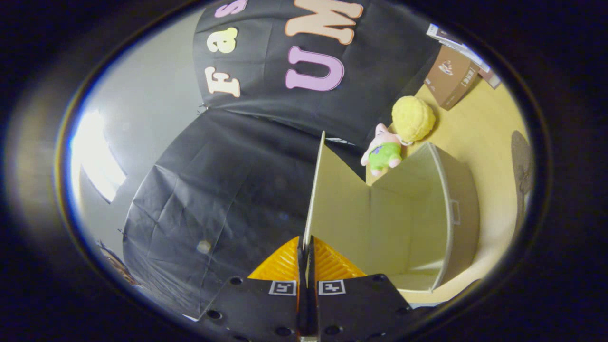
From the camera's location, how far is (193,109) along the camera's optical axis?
985mm

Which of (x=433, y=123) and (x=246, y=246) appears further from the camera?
(x=246, y=246)

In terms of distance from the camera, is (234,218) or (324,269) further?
(234,218)

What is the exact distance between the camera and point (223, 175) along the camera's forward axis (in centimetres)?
73.0

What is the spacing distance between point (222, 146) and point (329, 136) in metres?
0.716

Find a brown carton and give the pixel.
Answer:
[450,75]

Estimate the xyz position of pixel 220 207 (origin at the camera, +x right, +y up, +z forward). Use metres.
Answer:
(-0.413, -0.167, 0.644)

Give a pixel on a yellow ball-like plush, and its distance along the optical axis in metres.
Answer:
(413, 118), 0.351 metres

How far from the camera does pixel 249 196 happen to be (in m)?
0.704

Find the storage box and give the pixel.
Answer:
(456, 209)

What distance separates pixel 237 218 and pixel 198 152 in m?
0.525

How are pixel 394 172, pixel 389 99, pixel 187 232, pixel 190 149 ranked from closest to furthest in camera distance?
pixel 394 172, pixel 187 232, pixel 389 99, pixel 190 149

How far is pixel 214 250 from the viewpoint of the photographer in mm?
536

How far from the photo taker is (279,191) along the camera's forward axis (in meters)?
0.750

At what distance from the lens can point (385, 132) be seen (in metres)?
0.549

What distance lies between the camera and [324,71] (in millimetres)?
607

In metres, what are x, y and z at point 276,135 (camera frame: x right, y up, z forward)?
(-0.191, 0.295, 0.925)

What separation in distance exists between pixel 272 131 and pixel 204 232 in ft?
2.537

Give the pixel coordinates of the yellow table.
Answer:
[494,142]

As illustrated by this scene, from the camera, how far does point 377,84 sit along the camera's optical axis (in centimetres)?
59.5

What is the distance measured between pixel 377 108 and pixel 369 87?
0.513ft
